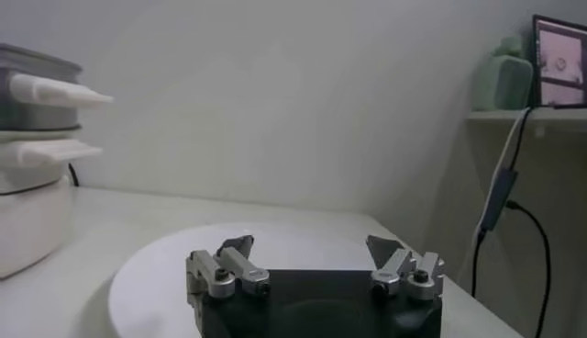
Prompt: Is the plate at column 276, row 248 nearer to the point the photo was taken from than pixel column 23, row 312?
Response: no

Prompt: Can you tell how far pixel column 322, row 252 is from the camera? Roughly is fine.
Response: 46 cm from the camera.

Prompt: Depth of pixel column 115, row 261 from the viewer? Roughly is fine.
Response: Estimated at 36 cm.

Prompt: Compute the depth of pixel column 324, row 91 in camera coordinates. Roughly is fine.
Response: Estimated at 68 cm.

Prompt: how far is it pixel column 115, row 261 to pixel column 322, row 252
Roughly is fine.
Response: Close to 28 cm.

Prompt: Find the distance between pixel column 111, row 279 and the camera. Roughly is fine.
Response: Approximately 32 cm.

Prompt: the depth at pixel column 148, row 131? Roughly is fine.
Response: Roughly 62 cm from the viewpoint.

